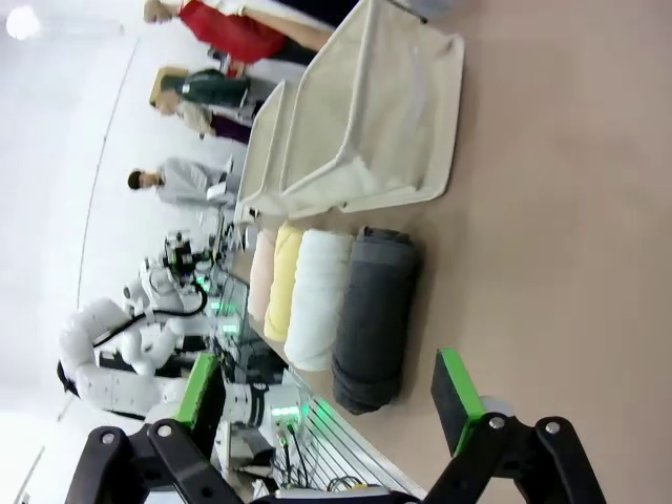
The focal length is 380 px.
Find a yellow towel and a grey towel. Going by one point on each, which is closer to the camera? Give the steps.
Yellow towel: at (288, 244), depth ≈ 69.8 cm
Grey towel: at (368, 359), depth ≈ 39.8 cm
Compare the depths: 39.8 < 69.8
Answer: grey towel
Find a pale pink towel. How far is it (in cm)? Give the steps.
Location: (263, 261)
Edges: (255, 319), (267, 230)
Apparent size = √((267 - 255)² + (319 - 230)²) = 90 px
Actual size ≈ 21.3 cm
Depth = focal length · actual size / apparent size = 380 · 21.3 / 90 = 89.9 cm
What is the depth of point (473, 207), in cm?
36.7
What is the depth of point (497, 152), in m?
0.343
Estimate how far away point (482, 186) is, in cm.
35.9
